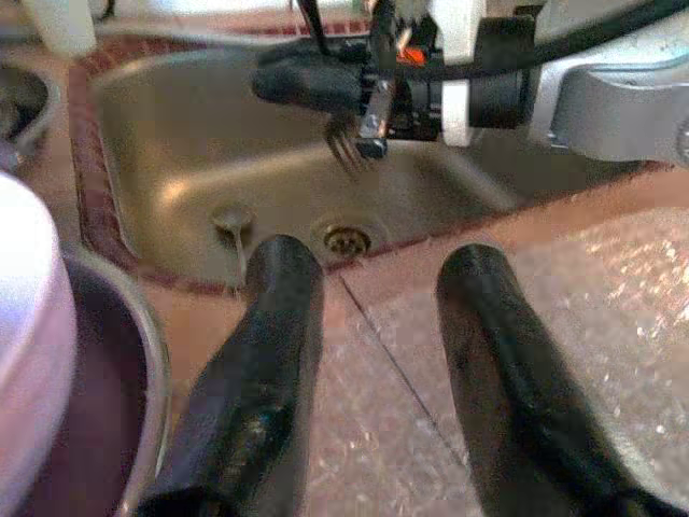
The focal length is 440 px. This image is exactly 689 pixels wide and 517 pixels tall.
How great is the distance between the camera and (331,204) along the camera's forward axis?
1.649 feet

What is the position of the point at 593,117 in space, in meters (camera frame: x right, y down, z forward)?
(0.105, -0.059, 0.181)

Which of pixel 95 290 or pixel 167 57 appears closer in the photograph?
pixel 95 290

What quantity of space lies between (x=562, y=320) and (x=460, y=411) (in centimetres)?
11.9

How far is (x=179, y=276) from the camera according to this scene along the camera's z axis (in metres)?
0.198

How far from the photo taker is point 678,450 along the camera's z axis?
0.147 metres

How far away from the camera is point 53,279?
10.9 cm

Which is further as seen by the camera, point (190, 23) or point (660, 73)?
point (190, 23)

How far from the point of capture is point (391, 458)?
141 millimetres

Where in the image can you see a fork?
(347, 142)

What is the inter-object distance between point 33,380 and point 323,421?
8.6 centimetres

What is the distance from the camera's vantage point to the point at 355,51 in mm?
210

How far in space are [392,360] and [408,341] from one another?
0.011m

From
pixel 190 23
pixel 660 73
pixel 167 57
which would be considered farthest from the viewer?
pixel 190 23

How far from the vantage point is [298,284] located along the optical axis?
0.086m

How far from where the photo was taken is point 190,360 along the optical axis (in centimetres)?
16.1

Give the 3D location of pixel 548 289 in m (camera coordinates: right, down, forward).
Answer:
(0.092, 0.014, 0.195)

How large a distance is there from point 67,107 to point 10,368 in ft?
0.894
